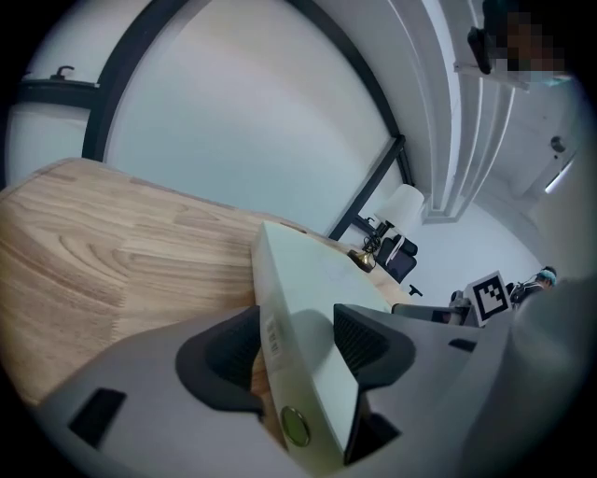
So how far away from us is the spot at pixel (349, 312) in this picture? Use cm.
Approximately 8 cm.

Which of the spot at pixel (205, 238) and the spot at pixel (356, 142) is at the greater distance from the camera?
The spot at pixel (356, 142).

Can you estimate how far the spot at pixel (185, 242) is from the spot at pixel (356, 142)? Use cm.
Approximately 112 cm.

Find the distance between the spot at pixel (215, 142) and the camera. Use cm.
Approximately 50 cm.

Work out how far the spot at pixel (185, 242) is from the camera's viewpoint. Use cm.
Approximately 16 cm.

